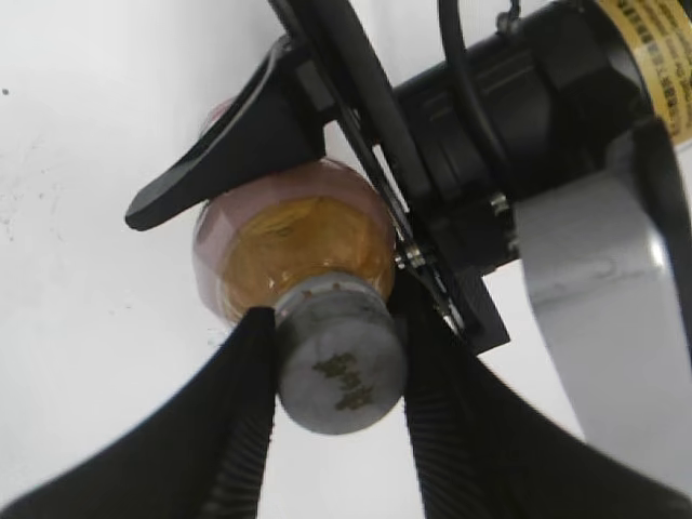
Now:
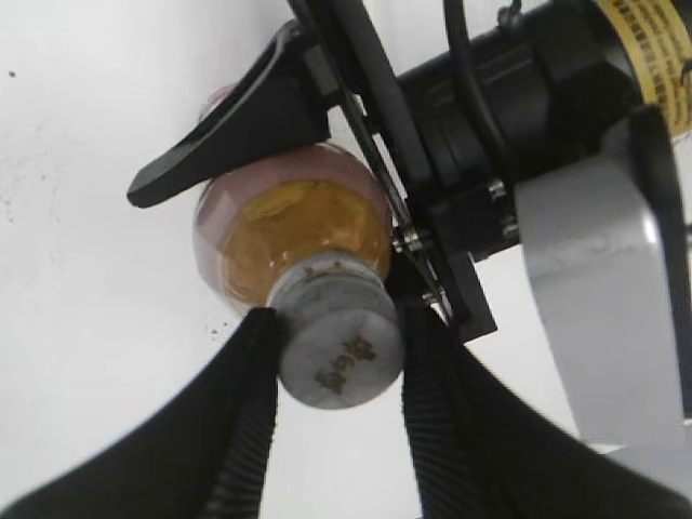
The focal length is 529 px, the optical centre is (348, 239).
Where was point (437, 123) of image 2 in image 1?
[434, 137]
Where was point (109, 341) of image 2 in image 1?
[112, 357]
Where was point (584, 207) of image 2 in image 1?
[587, 228]
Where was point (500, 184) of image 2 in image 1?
[502, 197]
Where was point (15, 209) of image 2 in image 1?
[15, 227]
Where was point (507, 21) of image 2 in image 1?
[506, 26]
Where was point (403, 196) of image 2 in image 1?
[405, 210]
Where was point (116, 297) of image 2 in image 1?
[118, 314]
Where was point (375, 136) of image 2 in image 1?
[375, 148]
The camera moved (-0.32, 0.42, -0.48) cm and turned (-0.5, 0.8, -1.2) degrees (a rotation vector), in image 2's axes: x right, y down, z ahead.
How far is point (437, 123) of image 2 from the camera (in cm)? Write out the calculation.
Match in image 1: (434, 137)
Lens distortion: small
Corrected for the turn = (434, 137) rotated by (0.5, -0.8, 1.2) degrees = (429, 134)
Parallax in y = 134 - 123 = 11 px
Pixels from centre = 134 - 239 = -105 px
Depth = (focal length × move down - pixels from centre × move ahead) / parallax = (529 × 0.42 - (-105) × (-0.48)) / 11 = (222.18 - 50.4) / 11 = 171.78 / 11 = 15.6 cm
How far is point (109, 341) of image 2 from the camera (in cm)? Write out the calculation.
Match in image 1: (112, 357)
Lens distortion: small
Corrected for the turn = (112, 357) rotated by (0.5, -0.8, 1.2) degrees = (101, 348)
Parallax in x = 101 - 109 = -8 px, too small to triangulate
Estimated depth ≈ 35.4 cm
